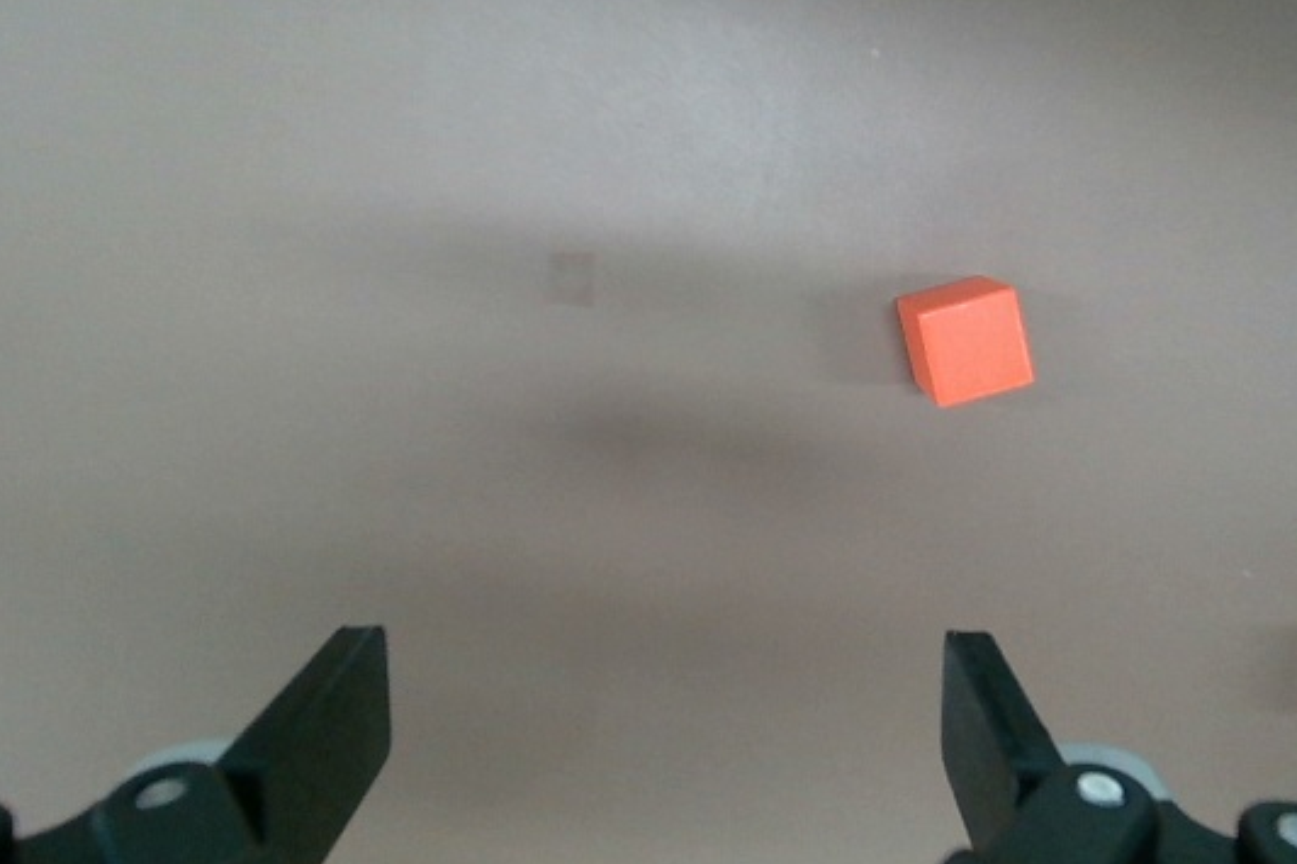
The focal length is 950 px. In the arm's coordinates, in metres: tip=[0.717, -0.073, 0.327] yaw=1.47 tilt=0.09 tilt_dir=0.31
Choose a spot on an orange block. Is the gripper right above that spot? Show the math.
Orange block: at (967, 334)
Going straight down, the gripper lands at: (686, 308)
Offset right in the picture ~ 0.134 m
Offset up in the picture ~ -0.008 m
Picture right, in the arm's axes = (cos(yaw), sin(yaw)) = (cos(1.47), sin(1.47)) = (0.101, 0.995)
Picture up, in the arm's axes = (-sin(yaw), cos(yaw)) = (-0.995, 0.101)
Move = offset right * picture right + offset up * picture up = 0.134 * (0.101, 0.995) + (-0.008) * (-0.995, 0.101) = (0.021, 0.133) m
Goal = tip + move = (0.717, -0.073) + (0.021, 0.133) = (0.738, 0.060) m
Distance to move = sqrt(0.021**2 + 0.133**2) = 0.135 m
Lined up (within 0.02 m)? 0.135 >= 0.02, so no
